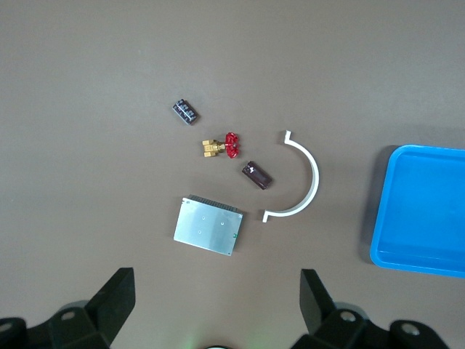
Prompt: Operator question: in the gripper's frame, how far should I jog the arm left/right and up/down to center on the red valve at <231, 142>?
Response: right by 3 millimeters and up by 97 millimeters

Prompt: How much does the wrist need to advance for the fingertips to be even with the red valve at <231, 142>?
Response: 403 millimeters

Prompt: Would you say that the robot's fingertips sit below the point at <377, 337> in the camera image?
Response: no

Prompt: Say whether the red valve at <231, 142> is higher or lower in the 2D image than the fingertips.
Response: higher

